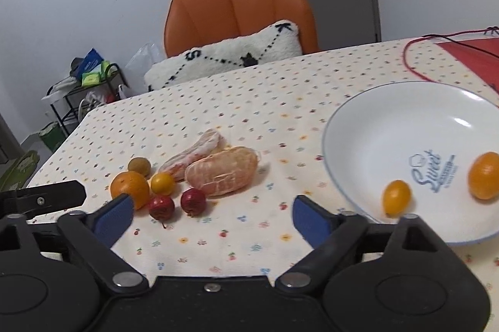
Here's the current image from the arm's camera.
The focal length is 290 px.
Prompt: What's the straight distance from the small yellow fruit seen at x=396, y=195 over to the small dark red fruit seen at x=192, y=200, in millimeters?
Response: 173 millimeters

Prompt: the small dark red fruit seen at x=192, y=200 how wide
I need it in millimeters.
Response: 23 millimeters

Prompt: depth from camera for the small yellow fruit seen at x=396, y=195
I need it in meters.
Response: 0.175 meters

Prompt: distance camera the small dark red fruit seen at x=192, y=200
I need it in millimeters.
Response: 252 millimeters

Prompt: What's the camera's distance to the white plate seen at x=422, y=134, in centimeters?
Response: 23.4 centimeters

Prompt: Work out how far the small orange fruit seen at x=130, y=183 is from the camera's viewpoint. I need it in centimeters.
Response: 27.5 centimeters

